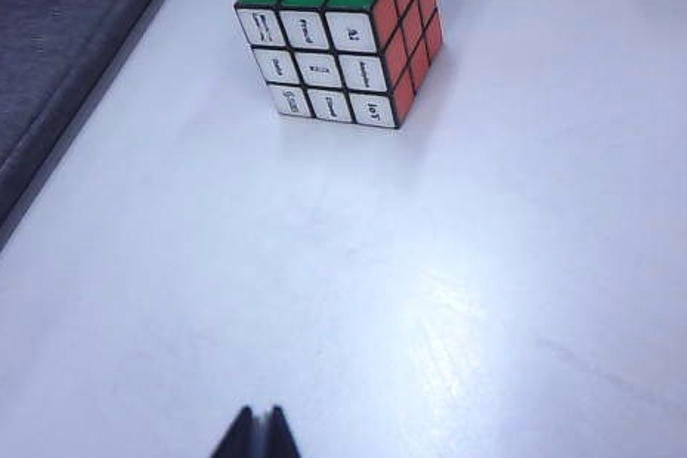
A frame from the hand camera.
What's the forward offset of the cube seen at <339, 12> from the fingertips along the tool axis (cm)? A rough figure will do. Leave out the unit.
16
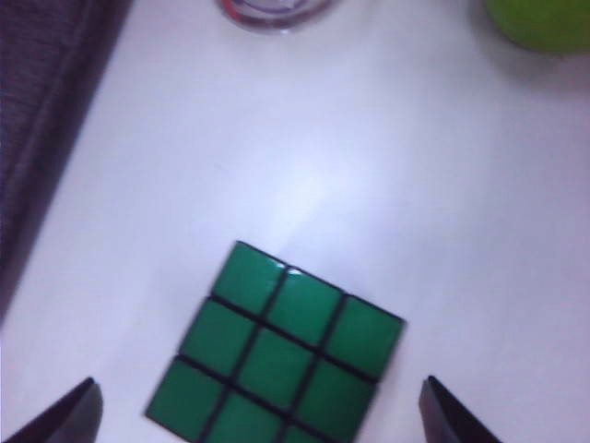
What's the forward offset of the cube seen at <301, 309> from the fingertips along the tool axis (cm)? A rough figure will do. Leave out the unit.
3
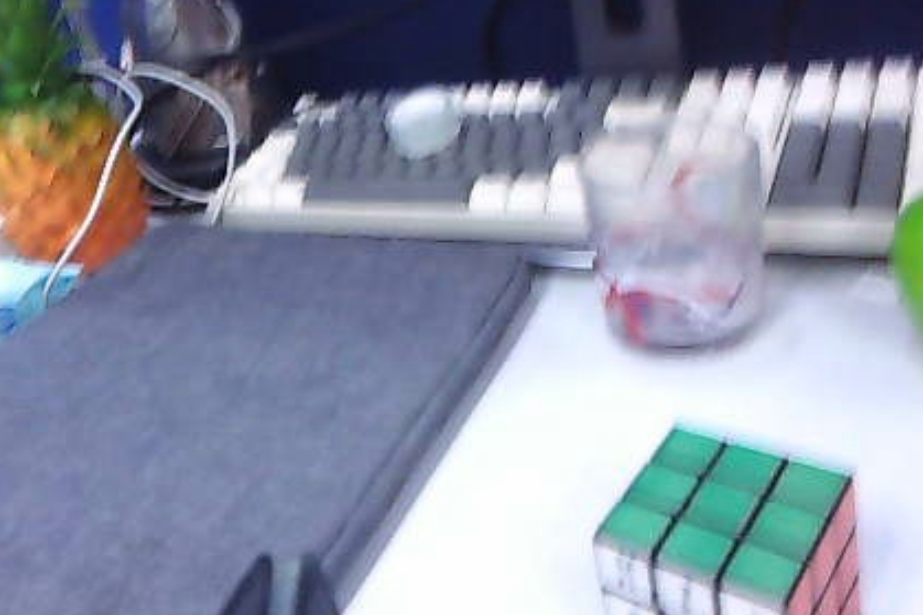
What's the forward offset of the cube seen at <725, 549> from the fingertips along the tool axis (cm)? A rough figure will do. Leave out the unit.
13
